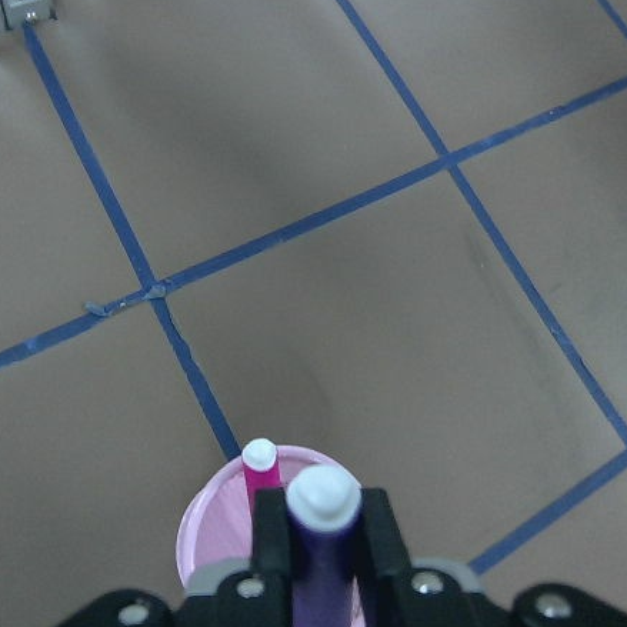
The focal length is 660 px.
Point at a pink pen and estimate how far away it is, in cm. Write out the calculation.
Location: (259, 454)
Opposite edges: (245, 476), (279, 471)
Size in pixels = √((279 − 245)² + (476 − 471)²) = 34 px
True size ≈ 1.5 cm
Distance = focal length × true size ÷ size in pixels = 660 × 1.5 ÷ 34 = 29.1 cm
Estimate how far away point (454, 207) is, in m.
0.485
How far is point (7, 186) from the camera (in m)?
0.422
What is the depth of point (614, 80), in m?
0.561
